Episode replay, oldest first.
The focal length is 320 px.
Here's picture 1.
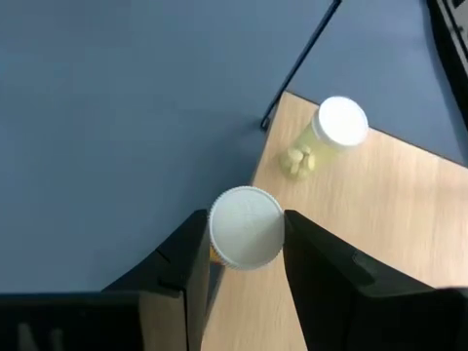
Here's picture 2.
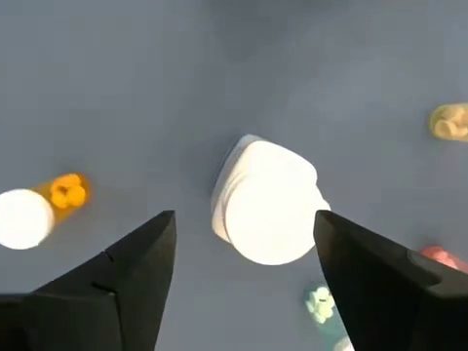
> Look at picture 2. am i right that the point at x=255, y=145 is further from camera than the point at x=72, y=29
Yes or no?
no
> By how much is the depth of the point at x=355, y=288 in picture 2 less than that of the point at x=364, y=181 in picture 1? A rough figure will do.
14 cm
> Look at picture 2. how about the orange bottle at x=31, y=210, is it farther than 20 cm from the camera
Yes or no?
no
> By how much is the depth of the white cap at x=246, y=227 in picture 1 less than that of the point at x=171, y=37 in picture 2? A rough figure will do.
8 cm
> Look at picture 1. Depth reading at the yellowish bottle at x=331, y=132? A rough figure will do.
15 cm
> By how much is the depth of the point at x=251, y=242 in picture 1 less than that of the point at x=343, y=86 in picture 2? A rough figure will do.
9 cm
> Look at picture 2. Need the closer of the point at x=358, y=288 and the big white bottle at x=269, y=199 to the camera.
the point at x=358, y=288
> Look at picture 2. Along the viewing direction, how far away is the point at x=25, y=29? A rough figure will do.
18 cm
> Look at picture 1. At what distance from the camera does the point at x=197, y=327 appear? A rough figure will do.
7 cm
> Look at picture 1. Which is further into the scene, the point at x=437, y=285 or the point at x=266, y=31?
the point at x=266, y=31
